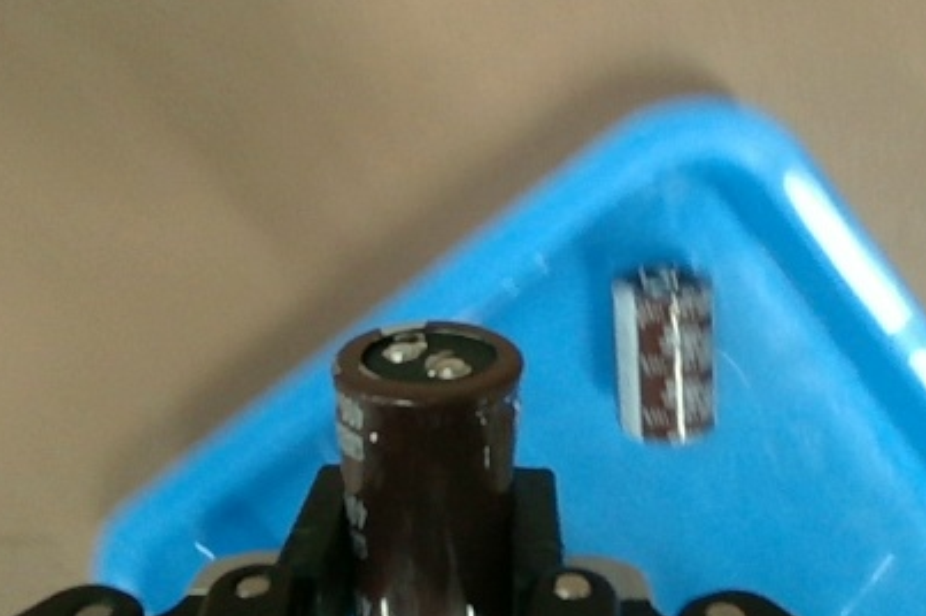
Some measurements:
Question: How much does the smaller capacitor at (665, 352) measure along its longest side? [mm] Tell me briefly.
Answer: Maybe 52 mm.

Question: I'd like to know the distance between the dark brown cylindrical capacitor at (428, 421) and the smaller capacitor at (665, 352). [mm] Answer in a sentence.
Answer: I get 140 mm.

Question: What's the actual width across the smaller capacitor at (665, 352)? [mm] Tell me briefly.
Answer: Maybe 28 mm.

Question: Please identify which of the smaller capacitor at (665, 352) and the blue tray at (872, 548) is nearest the camera. Answer in a sentence.
Answer: I'd say the smaller capacitor.

